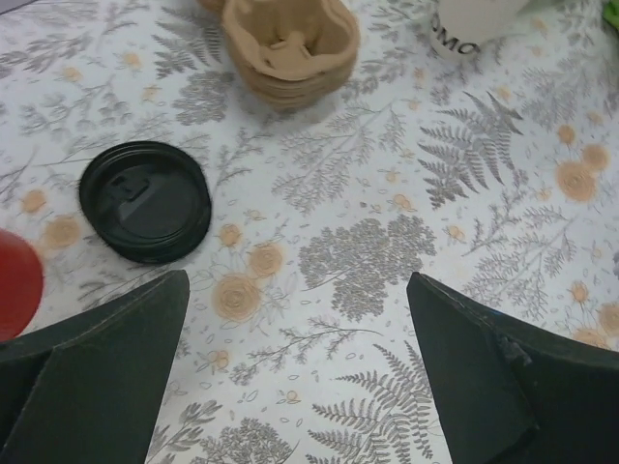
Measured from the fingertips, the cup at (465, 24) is 33.8 cm away.
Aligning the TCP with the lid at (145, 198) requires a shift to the left.
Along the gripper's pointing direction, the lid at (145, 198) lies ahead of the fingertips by 13.0 cm.
